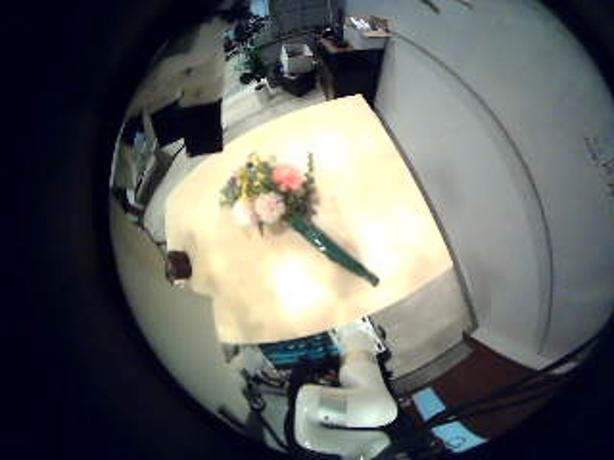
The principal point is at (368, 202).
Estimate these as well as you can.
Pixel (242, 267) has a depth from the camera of 33 centimetres.
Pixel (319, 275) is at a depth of 36 centimetres.
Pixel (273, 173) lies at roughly 29 centimetres from the camera.
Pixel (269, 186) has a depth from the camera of 28 centimetres.
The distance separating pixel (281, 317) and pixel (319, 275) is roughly 20 centimetres.
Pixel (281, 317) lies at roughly 31 centimetres from the camera.
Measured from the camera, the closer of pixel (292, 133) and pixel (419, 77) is pixel (292, 133).
